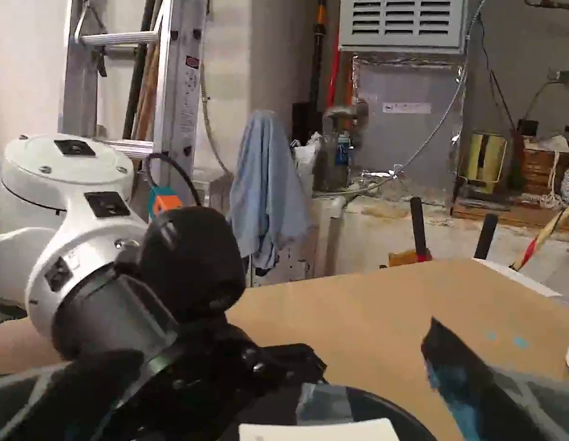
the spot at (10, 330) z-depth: 1.1 feet.
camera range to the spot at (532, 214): 4.3 feet.
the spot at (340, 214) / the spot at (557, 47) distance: 3.7 feet.
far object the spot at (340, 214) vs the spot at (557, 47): The spot at (557, 47).
